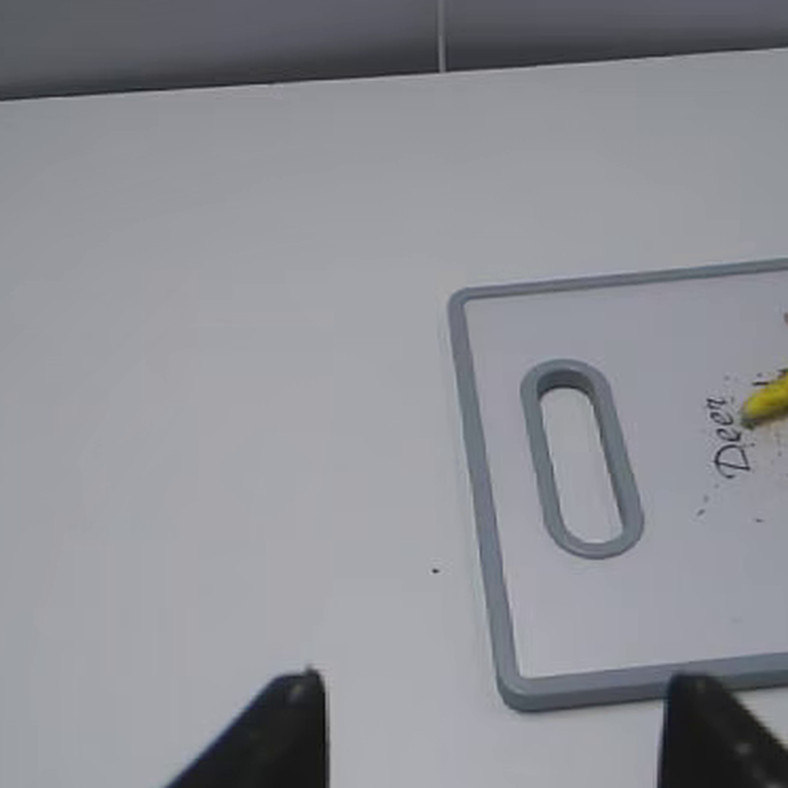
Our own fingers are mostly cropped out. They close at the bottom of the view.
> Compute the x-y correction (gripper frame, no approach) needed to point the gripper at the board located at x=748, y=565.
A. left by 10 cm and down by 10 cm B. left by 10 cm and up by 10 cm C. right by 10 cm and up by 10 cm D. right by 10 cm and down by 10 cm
D
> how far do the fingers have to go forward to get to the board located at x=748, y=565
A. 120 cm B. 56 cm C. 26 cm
C
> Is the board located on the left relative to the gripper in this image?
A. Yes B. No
B
